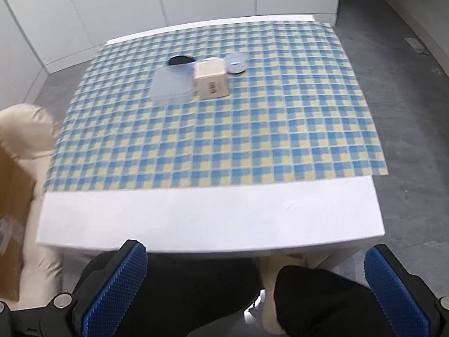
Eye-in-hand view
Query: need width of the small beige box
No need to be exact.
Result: 5 cm
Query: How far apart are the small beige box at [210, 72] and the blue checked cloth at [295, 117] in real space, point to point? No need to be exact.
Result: 16 cm
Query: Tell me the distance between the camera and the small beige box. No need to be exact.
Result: 41 cm
